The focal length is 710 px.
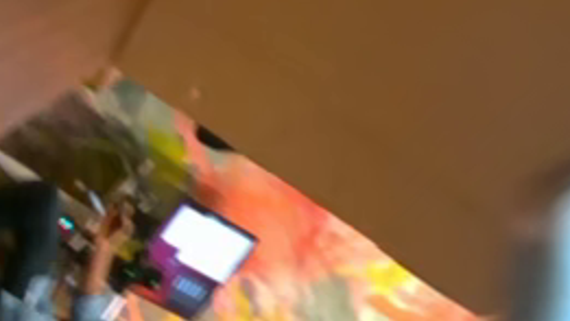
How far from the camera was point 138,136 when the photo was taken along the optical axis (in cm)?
262.3

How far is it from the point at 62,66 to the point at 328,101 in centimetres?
32.5

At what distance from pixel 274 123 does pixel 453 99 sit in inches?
9.44

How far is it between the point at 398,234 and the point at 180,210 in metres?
1.678

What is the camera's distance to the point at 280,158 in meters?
0.982

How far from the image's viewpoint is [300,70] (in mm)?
925

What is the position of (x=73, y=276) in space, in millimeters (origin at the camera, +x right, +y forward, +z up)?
(-628, 2231, -353)

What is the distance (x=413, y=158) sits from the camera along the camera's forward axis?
0.939 meters

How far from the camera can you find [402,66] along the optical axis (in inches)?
35.07

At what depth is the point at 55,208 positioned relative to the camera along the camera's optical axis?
5.877 ft

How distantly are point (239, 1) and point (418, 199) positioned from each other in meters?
0.350

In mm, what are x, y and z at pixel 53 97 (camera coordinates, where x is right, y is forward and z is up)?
(-251, 833, 68)

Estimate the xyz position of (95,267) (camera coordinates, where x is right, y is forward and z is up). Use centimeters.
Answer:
(-56.6, 223.9, -32.9)

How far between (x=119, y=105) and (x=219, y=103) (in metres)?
1.681

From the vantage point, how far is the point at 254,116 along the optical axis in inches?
37.98

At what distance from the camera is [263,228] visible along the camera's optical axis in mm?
2732

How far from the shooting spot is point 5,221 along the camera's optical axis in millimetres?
1683

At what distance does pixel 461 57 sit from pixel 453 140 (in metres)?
0.112
